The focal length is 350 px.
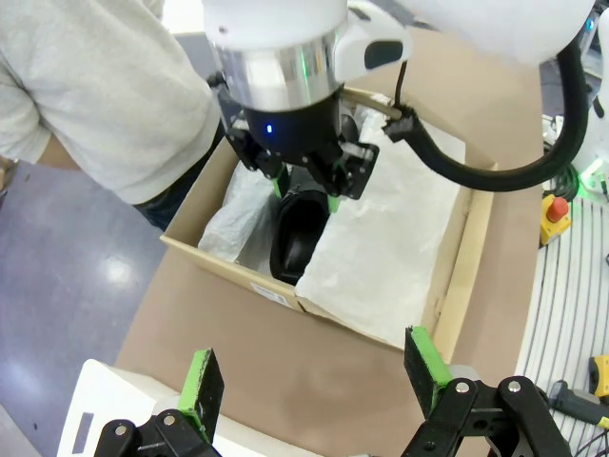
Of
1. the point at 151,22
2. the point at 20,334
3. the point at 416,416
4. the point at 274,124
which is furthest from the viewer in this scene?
the point at 20,334

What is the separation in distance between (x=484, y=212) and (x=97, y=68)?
684 millimetres

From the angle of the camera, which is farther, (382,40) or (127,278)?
(127,278)

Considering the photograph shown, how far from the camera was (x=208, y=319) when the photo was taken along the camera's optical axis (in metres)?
0.521

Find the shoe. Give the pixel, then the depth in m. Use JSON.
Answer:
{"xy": [299, 238], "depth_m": 0.455}

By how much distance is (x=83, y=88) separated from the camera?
1.569 ft

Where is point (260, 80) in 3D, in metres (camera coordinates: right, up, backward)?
(-0.027, 0.093, -0.196)

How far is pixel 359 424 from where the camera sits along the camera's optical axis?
16.70 inches

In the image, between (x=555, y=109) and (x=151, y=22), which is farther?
(x=555, y=109)

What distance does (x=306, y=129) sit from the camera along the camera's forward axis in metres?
0.240

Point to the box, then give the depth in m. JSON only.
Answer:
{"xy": [471, 256], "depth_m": 0.463}

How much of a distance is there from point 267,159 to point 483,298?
1.232ft

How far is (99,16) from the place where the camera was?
16.90 inches

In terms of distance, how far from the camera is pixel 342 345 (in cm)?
47.4

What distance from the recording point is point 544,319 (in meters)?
0.536

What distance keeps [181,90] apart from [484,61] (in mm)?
683

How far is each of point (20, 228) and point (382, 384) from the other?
282.5 centimetres

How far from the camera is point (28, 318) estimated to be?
172.4 centimetres

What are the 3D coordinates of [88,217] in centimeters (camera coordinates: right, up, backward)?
(-138.5, 10.5, -192.0)
